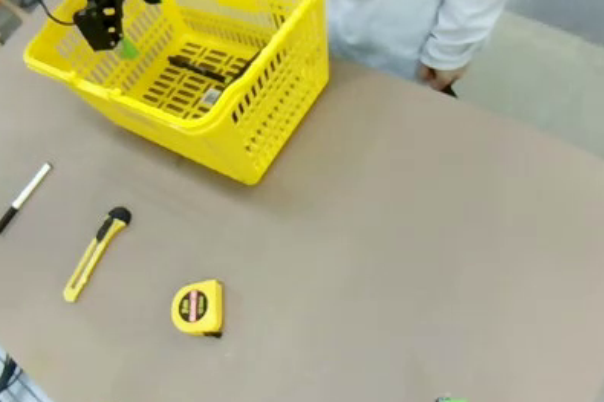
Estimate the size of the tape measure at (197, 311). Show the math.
Real size ≈ 5.8 cm
Opposite edges: (197, 283), (197, 333)
Size in pixels = 333 − 283 = 50 px
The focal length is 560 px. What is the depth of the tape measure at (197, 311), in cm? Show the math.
Depth = focal length × real size ÷ size in pixels = 560 × 5.8 ÷ 50 = 65.0 cm
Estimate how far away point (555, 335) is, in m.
0.529
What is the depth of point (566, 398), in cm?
50.1
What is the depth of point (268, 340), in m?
0.610
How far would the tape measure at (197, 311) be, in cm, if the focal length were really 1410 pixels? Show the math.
Depth = focal length × real size ÷ size in pixels = 1410 × 5.8 ÷ 50 = 163.6 cm
